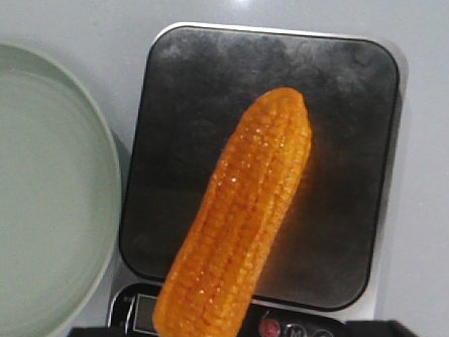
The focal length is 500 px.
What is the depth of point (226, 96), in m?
0.272
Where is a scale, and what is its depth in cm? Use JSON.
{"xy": [207, 71], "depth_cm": 27.5}
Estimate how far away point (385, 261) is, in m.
0.290
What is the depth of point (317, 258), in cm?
26.0
